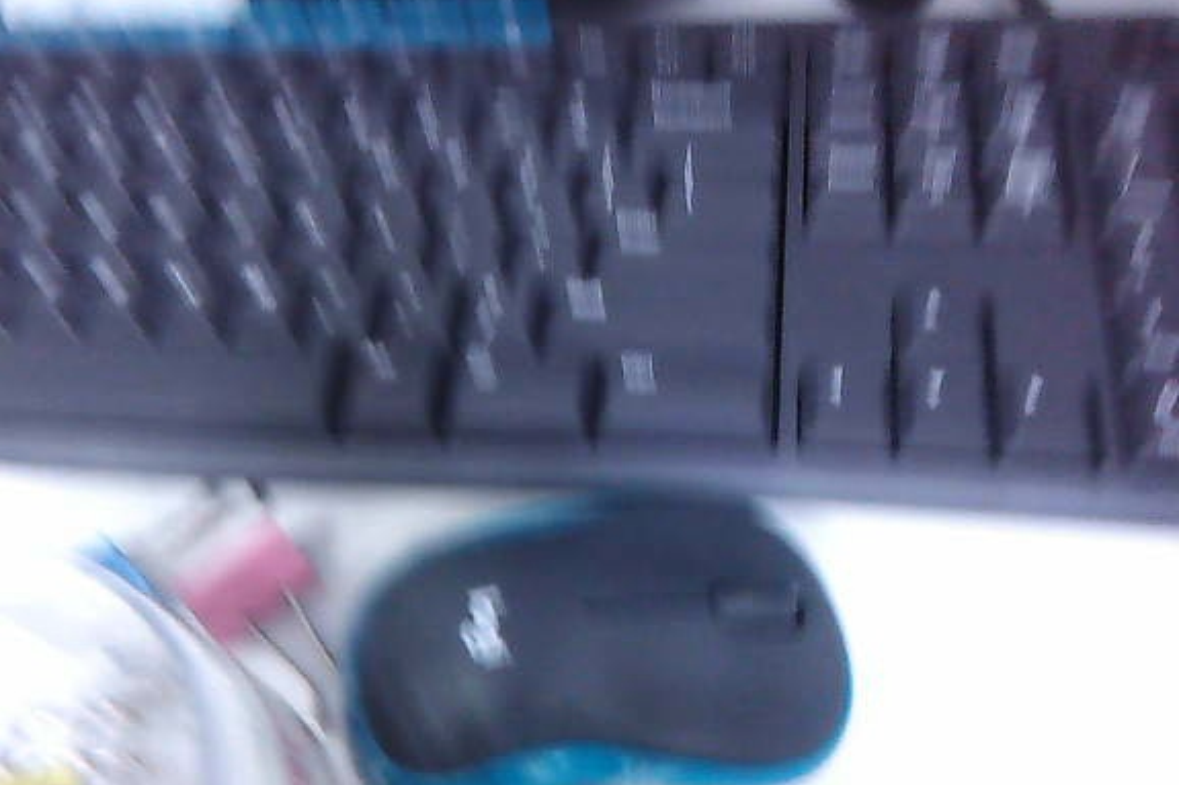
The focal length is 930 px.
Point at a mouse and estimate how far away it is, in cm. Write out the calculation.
Pixel: (607, 640)
Edges: (345, 683), (835, 619)
Apparent size = √((835 − 345)² + (683 − 619)²) = 494 px
Physical size ≈ 9.2 cm
Distance from the camera = focal length × physical size / apparent size = 930 × 9.2 / 494 = 17.3 cm
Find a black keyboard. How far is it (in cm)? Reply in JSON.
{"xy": [497, 242], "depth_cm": 22.3}
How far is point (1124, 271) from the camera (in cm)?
20.2
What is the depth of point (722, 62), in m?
0.24
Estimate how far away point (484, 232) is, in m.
0.23
